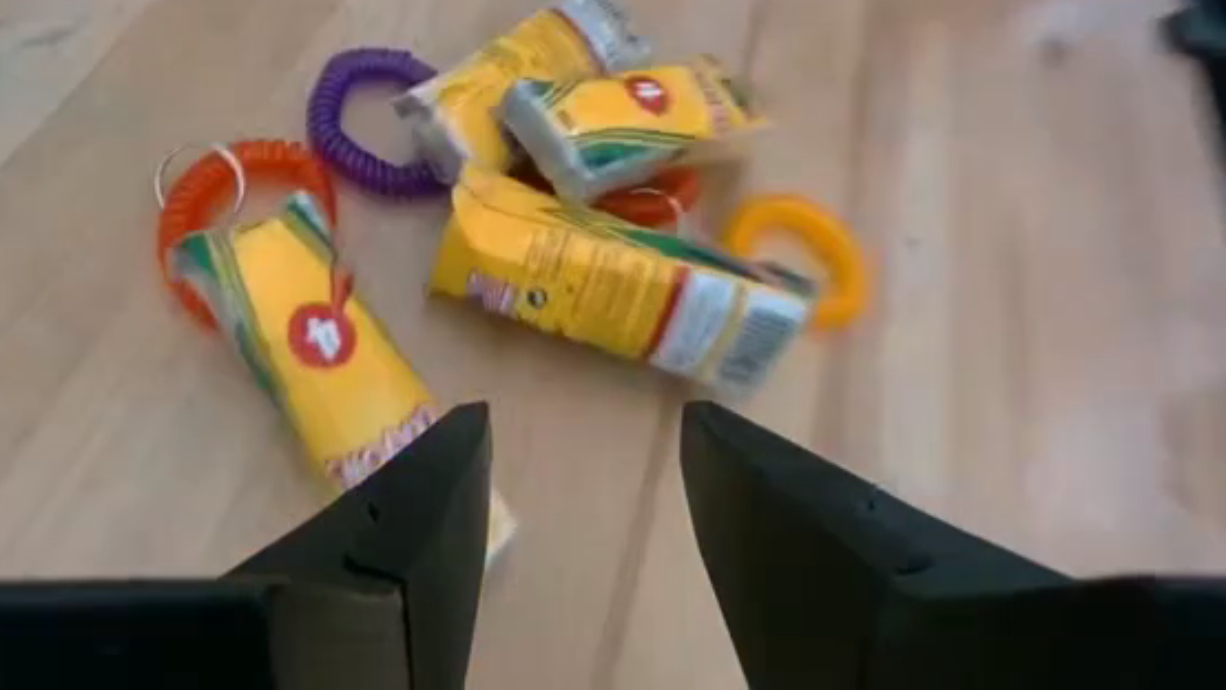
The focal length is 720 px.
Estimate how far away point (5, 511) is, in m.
0.147
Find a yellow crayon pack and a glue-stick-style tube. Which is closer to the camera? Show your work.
Yellow crayon pack: at (614, 284), depth: about 17.4 cm
Glue-stick-style tube: at (324, 359), depth: about 14.9 cm
Compare the depths: 14.9 < 17.4
Answer: glue-stick-style tube
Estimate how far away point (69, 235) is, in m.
0.175
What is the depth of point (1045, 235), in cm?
27.5
